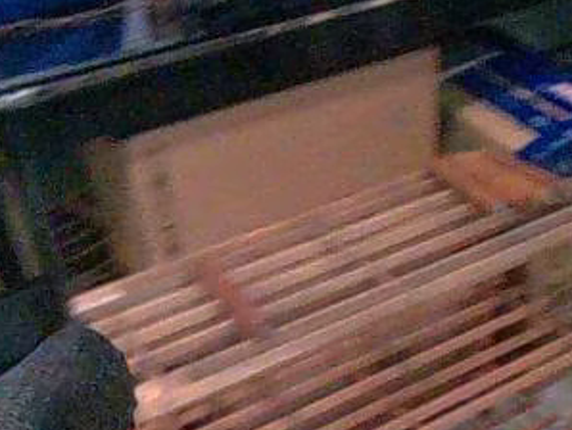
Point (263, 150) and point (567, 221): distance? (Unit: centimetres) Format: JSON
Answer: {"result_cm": 34.7}
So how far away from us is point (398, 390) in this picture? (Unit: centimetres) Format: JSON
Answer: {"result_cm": 94.6}
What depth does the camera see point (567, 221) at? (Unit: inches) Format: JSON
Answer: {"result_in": 33.1}
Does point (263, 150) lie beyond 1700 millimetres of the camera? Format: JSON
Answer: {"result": false}
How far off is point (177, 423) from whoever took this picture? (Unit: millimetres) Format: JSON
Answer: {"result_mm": 689}
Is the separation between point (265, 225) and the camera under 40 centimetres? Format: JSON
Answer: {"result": false}
